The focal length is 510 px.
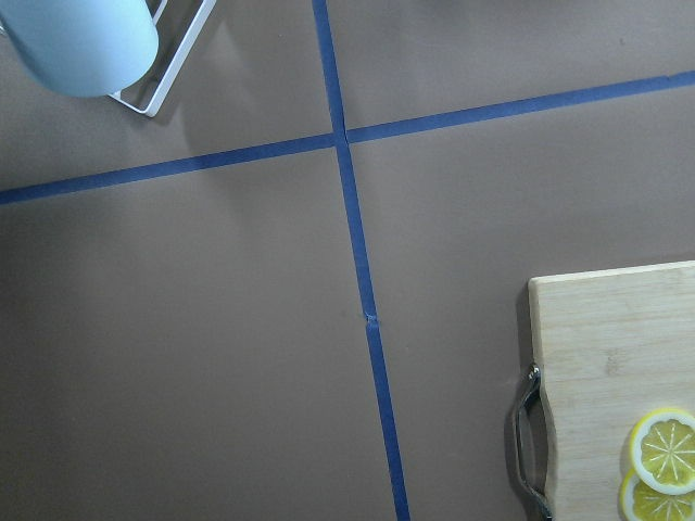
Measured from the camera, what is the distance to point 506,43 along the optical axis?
0.358 m

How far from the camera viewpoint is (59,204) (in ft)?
1.246

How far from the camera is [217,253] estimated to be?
1.238ft

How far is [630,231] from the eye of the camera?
0.363 metres

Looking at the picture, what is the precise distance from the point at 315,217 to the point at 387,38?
0.138 m

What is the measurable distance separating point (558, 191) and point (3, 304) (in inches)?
16.75

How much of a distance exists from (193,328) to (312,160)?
15.5cm

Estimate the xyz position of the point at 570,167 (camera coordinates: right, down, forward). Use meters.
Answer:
(0.160, -0.069, 0.362)

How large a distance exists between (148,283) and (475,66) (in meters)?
0.288

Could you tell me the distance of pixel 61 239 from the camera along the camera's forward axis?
1.252ft

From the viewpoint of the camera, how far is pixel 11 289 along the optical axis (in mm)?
386

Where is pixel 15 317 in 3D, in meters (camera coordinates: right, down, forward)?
(-0.256, 0.042, 0.387)

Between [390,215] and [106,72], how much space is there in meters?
0.201

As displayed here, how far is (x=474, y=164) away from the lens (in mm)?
365

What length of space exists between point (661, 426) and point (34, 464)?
468mm

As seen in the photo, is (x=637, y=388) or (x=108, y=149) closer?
(x=637, y=388)

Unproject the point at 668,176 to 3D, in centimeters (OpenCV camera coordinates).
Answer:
(22.9, -6.2, 36.0)

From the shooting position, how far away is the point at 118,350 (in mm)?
386

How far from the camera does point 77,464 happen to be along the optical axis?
1.290 feet
